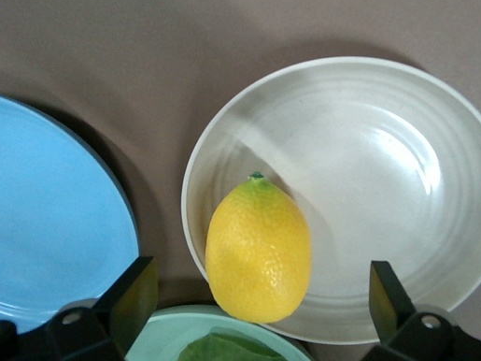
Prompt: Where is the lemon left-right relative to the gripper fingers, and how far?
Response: 0.5 centimeters to the left

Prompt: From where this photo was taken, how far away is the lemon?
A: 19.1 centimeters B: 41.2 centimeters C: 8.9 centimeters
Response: A

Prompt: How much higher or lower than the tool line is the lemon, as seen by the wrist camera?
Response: 0.2 centimeters up

